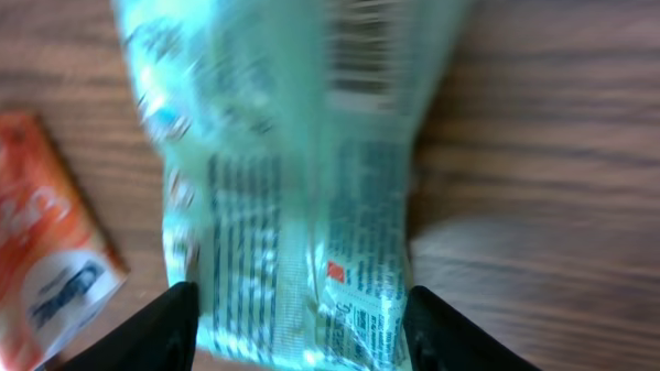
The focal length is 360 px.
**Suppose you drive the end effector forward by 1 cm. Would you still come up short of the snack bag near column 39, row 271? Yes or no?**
Yes.

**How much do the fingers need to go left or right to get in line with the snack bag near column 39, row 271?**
8.8 cm left.

